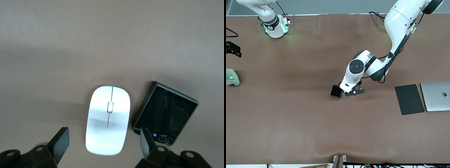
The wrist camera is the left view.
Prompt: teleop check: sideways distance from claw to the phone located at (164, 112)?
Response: 8.3 centimetres to the right

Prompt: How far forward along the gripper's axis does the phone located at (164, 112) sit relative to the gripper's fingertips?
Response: 2.9 centimetres

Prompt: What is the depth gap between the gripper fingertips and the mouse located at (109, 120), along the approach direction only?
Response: 2.0 centimetres

